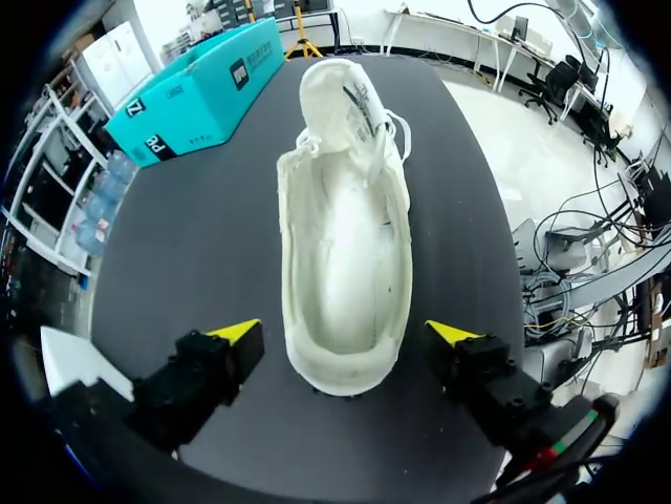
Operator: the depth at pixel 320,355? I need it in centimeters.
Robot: 8.7
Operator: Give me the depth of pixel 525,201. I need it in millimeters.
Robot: 1046
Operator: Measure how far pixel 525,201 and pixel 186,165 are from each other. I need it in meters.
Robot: 1.673
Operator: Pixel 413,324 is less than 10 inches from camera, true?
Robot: Yes
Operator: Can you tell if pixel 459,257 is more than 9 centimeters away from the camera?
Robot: Yes
